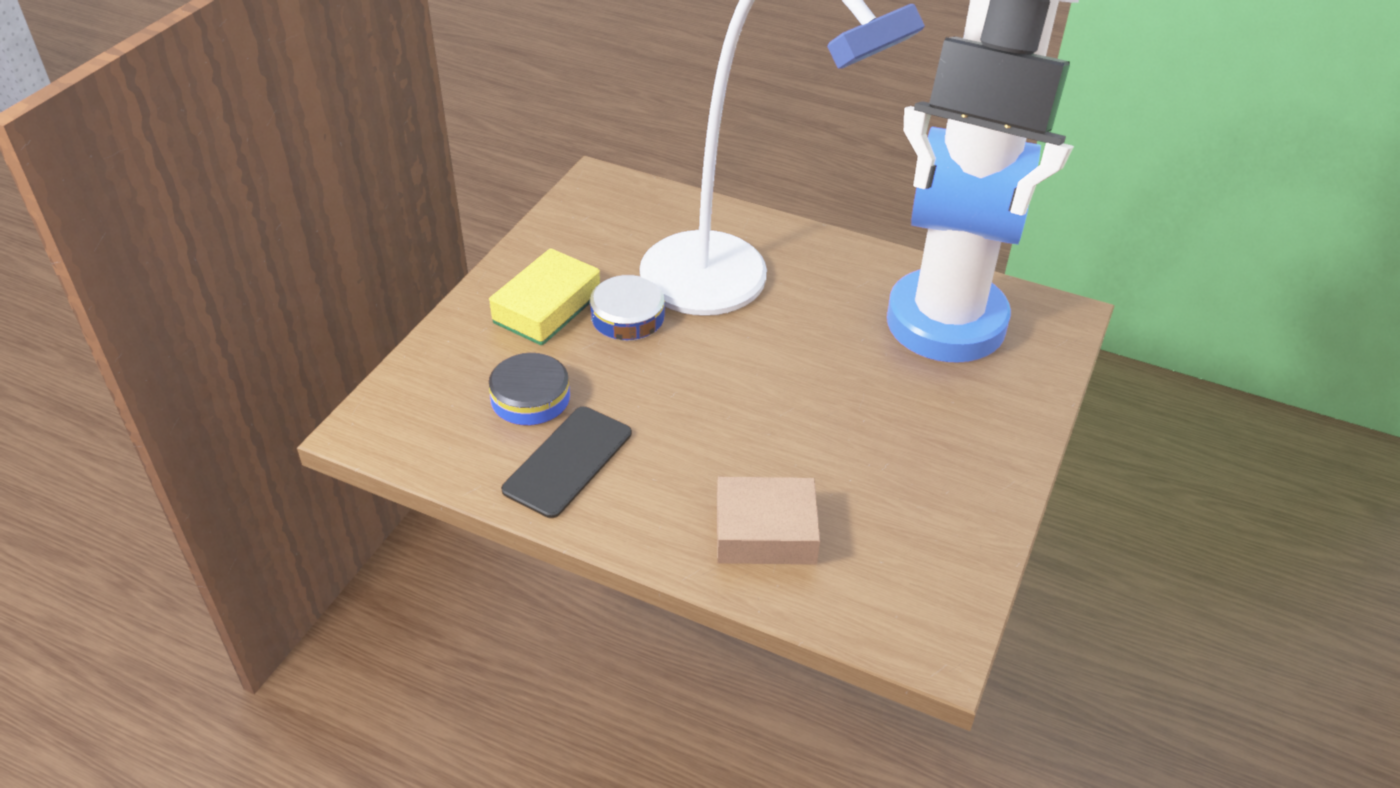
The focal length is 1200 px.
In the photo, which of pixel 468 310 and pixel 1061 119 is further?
pixel 1061 119

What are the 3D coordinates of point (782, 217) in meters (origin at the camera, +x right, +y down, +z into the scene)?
(0.107, -0.229, 1.558)

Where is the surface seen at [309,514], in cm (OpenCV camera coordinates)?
(-56.3, 17.4, 173.4)

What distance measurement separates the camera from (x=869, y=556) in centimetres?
116.2

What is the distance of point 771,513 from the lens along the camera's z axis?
1.150m

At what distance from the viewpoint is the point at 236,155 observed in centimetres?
137.3

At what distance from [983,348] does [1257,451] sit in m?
1.041

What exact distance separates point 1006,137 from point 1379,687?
3.786ft

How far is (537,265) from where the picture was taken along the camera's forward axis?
1.416m

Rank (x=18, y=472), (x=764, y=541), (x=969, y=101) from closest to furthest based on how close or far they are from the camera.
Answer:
(x=969, y=101) → (x=764, y=541) → (x=18, y=472)

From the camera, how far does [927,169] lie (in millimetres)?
945

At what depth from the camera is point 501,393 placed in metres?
1.265

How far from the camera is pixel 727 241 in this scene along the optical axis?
149.0 centimetres

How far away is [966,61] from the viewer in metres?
0.901

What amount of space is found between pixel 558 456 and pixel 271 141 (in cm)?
54.2

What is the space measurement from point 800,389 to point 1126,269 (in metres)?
1.105

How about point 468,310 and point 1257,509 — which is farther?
point 1257,509
